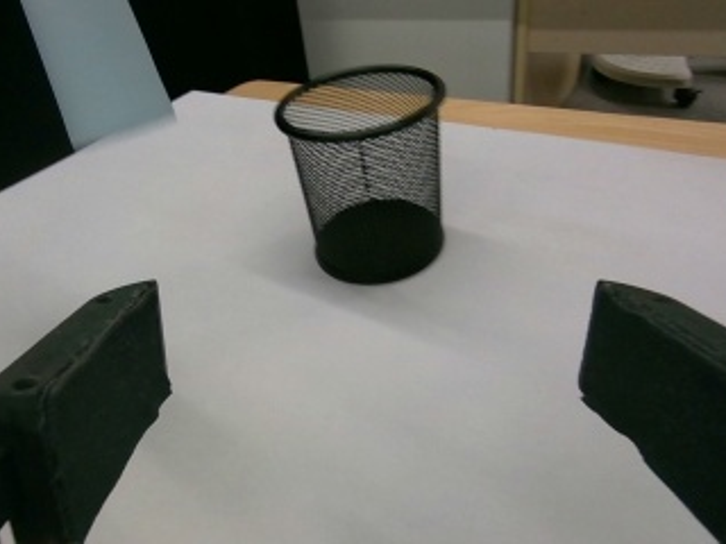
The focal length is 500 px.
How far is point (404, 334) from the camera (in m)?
0.26
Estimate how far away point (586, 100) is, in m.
1.72
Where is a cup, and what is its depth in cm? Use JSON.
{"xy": [364, 171], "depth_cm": 24.1}
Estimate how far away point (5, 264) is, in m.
0.39
